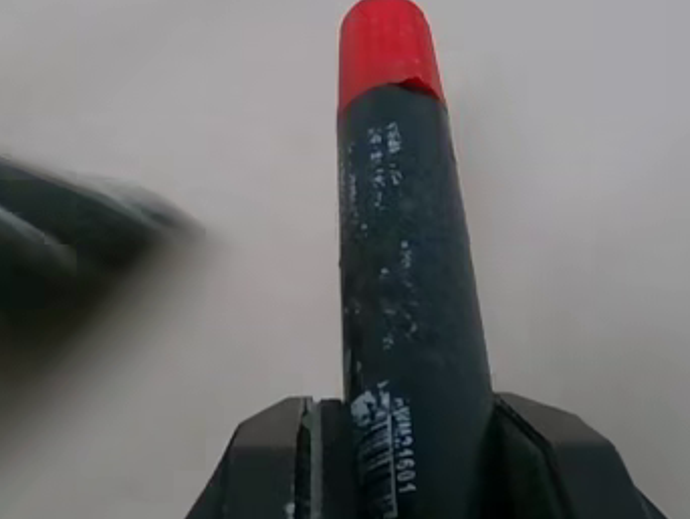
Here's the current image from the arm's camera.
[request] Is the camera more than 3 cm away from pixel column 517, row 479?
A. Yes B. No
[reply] A.
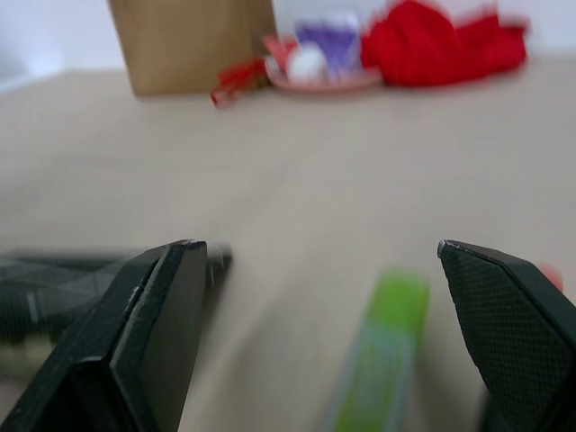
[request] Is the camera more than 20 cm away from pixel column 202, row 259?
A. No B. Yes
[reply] A.
